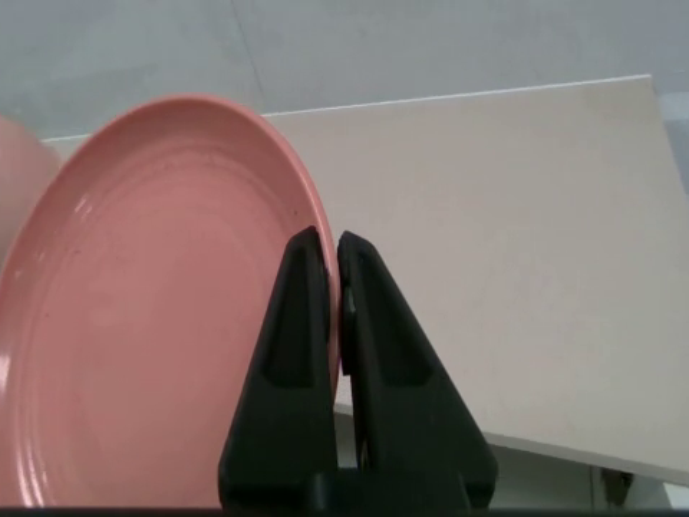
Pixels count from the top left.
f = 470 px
* **the surface at (x=92, y=422) depth (from camera):** 15 cm
* **the plate seen at (x=142, y=302) depth (from camera):** 16 cm
* **the plate seen at (x=142, y=302) → the surface at (x=92, y=422) length:** 5 cm
* **spatial distance the surface at (x=681, y=361) to the surface at (x=606, y=425):** 8 cm
* **the surface at (x=250, y=61) camera depth:** 86 cm
* **less depth (the surface at (x=681, y=361) vs the surface at (x=676, y=470)):** The surface at (x=676, y=470)
* **the surface at (x=606, y=425) minus the surface at (x=114, y=196) depth:** 18 cm
* **camera depth of the surface at (x=626, y=339):** 39 cm
